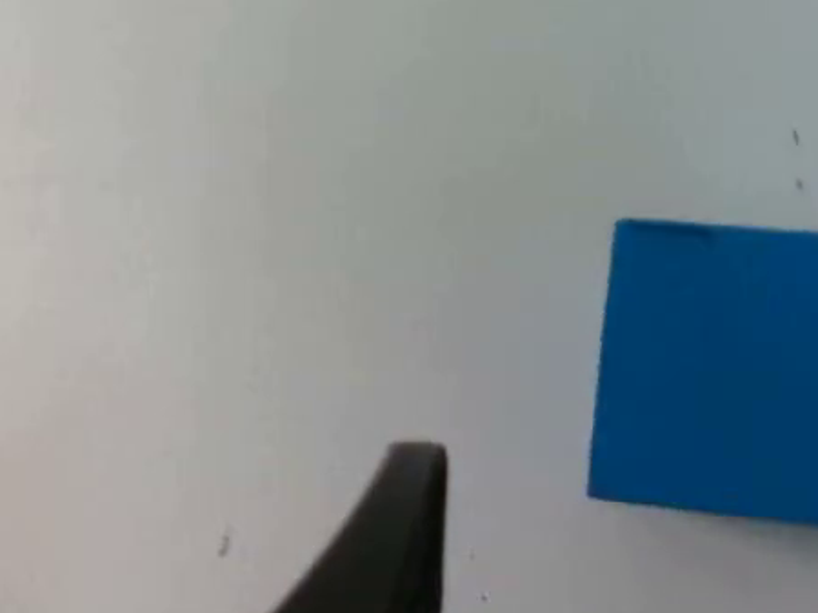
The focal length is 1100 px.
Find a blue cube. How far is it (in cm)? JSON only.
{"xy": [755, 388], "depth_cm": 17.6}
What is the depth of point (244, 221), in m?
0.253
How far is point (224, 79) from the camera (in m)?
0.261
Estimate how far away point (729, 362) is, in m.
0.178
